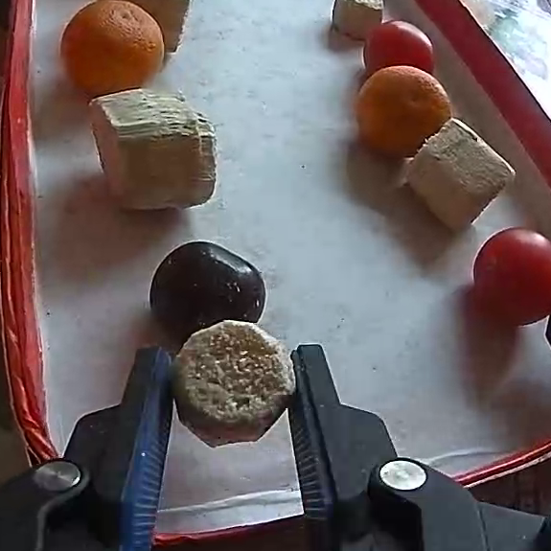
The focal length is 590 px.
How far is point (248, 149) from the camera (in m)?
0.20
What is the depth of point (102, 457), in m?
0.09
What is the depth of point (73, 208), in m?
0.17
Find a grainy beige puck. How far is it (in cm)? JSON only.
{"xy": [233, 379], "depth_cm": 10.4}
